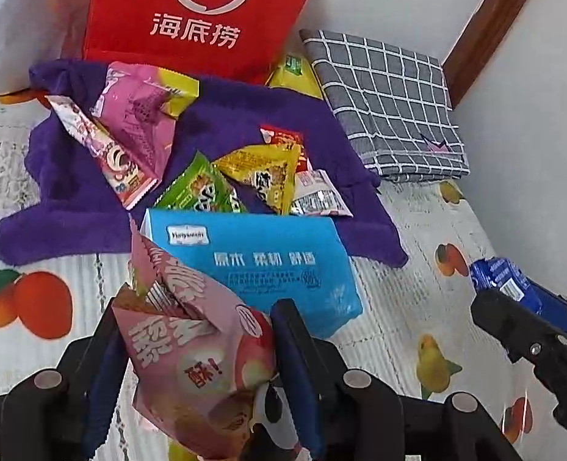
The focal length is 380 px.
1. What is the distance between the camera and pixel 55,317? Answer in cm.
The depth is 21.4 cm.
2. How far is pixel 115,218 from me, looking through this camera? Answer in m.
0.243 m.
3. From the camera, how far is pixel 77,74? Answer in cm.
30.9 cm or so.
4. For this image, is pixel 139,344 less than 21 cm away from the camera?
yes
